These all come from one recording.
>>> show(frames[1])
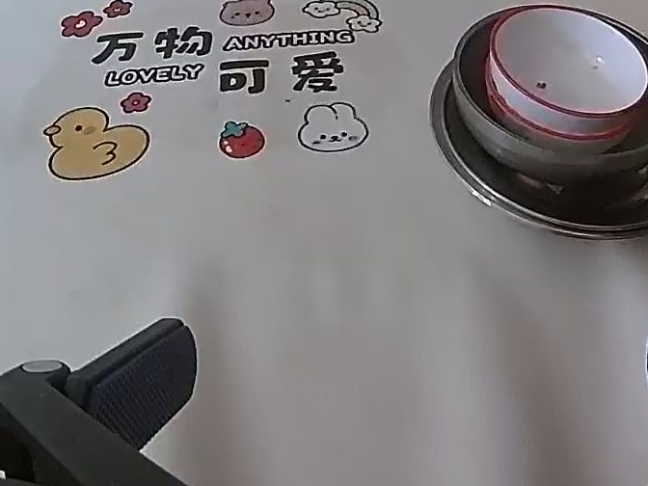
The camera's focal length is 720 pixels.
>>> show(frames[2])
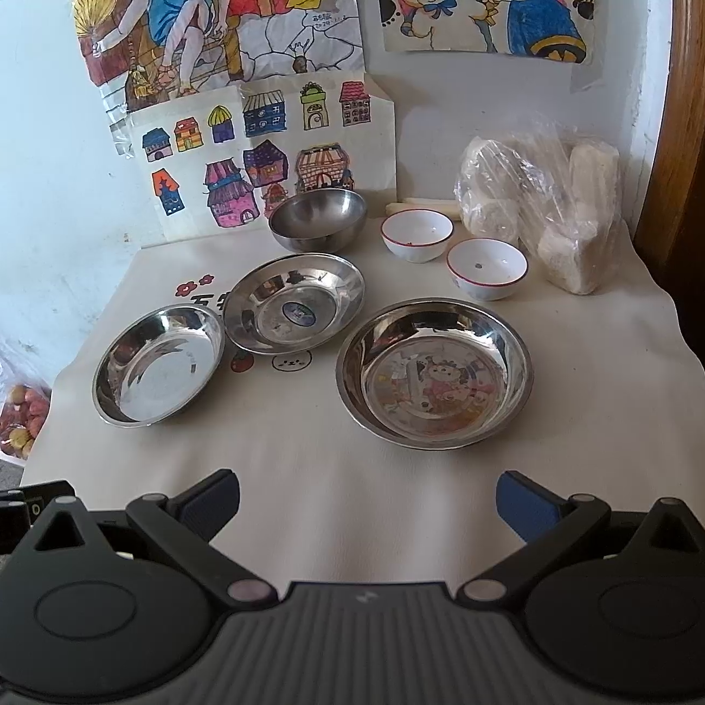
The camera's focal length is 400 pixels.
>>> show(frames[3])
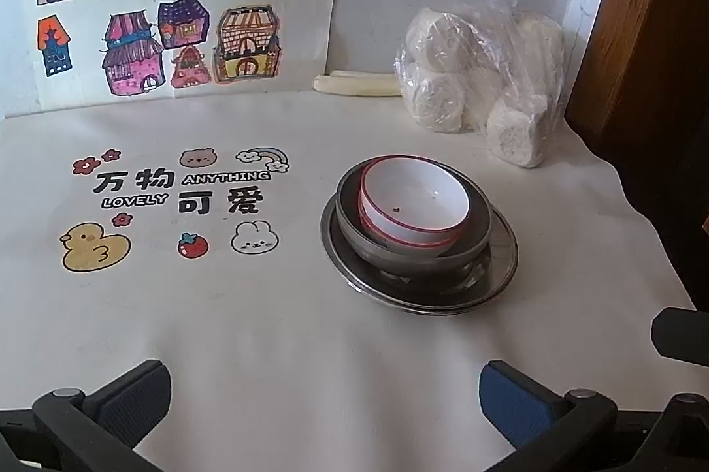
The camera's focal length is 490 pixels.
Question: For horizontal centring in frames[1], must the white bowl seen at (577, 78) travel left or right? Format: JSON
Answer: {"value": "left"}

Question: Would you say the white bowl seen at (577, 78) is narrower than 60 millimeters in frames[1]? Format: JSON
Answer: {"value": false}

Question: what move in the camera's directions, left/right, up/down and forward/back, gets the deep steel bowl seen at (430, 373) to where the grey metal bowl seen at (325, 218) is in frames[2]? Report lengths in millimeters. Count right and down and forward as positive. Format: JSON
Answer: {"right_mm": -113, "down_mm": -207, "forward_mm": 151}

